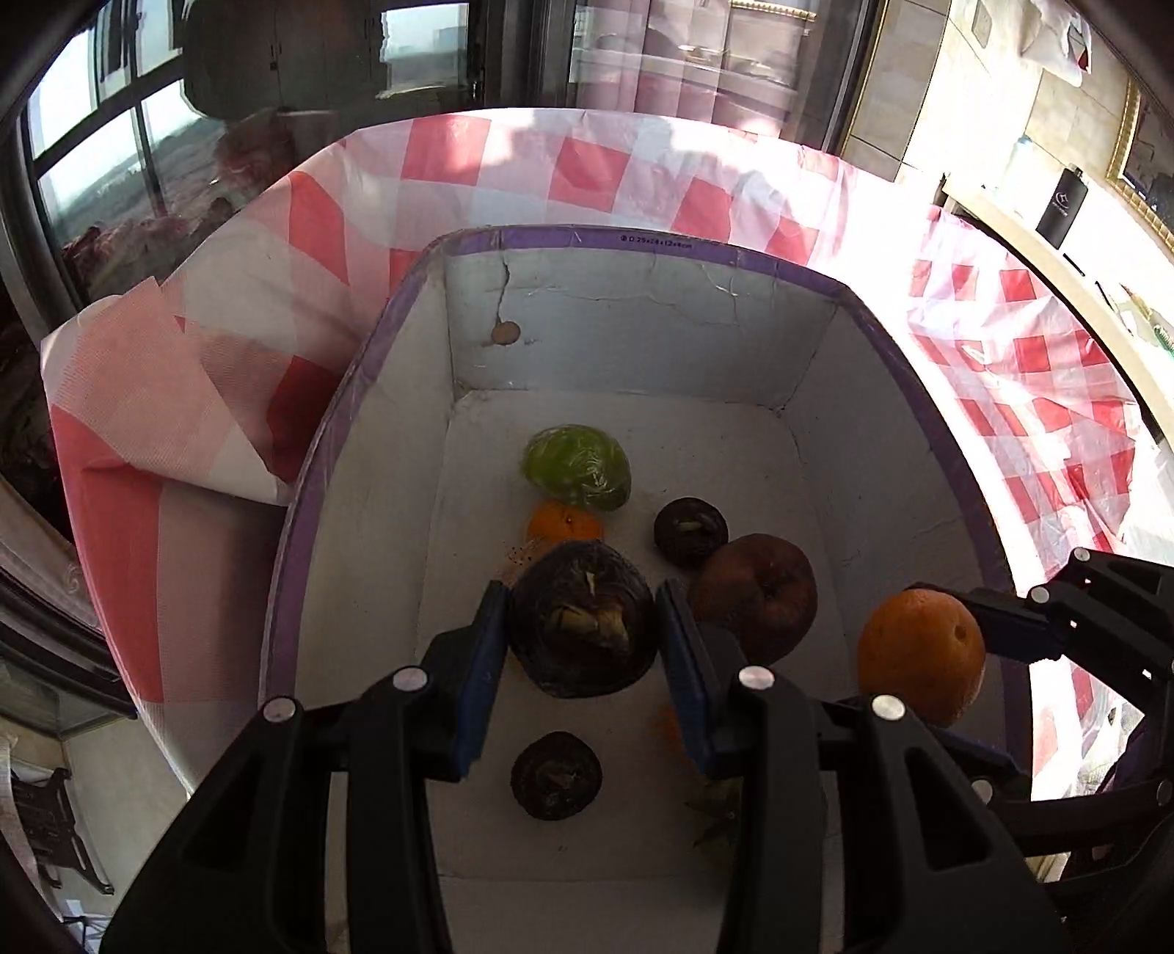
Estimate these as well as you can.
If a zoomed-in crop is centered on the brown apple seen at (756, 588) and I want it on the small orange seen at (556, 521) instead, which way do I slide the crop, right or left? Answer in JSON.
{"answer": "left"}
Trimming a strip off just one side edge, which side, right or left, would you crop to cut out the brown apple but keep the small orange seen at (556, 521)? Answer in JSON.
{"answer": "right"}
